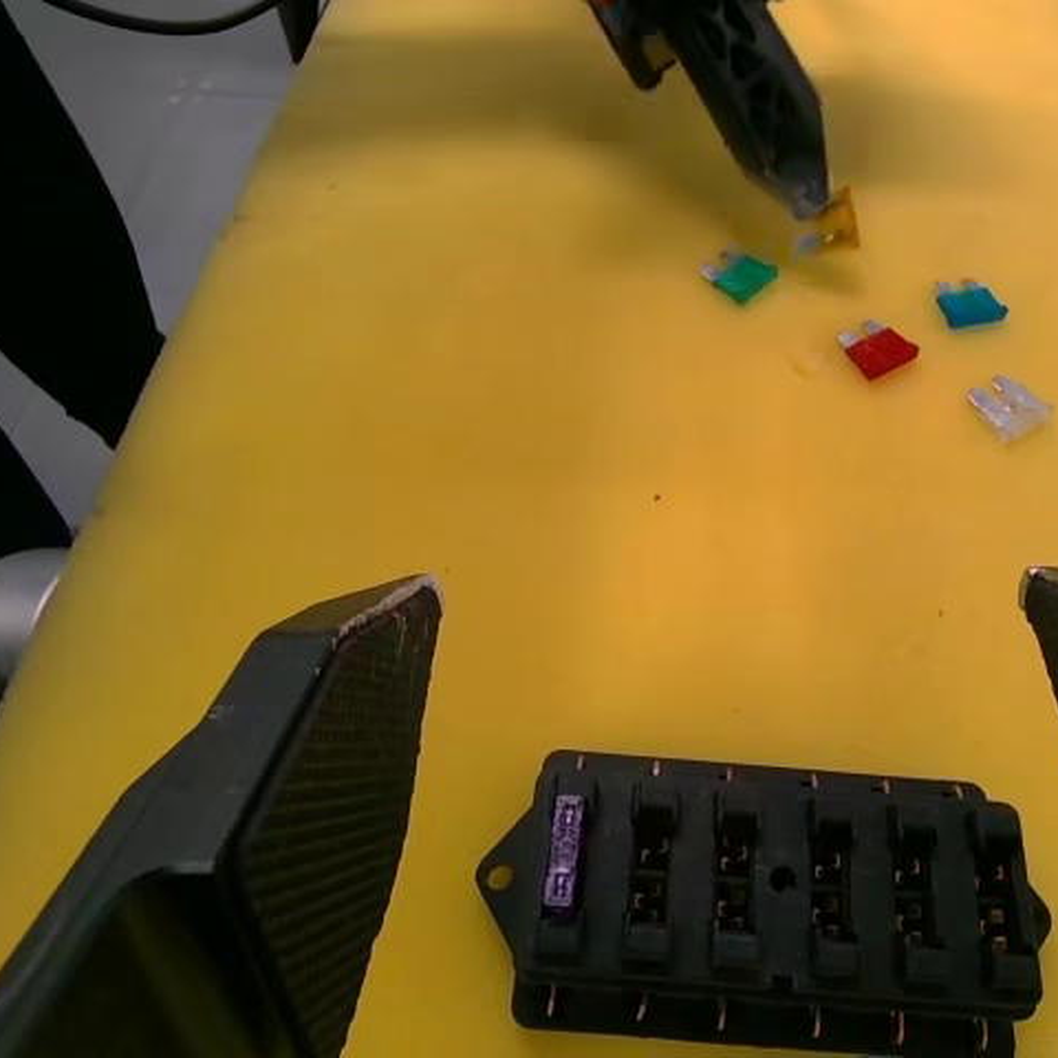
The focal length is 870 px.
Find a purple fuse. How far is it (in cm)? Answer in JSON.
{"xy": [565, 851], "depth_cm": 14.6}
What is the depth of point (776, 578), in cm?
21.0
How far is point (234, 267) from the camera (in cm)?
26.4
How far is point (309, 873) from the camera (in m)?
0.066
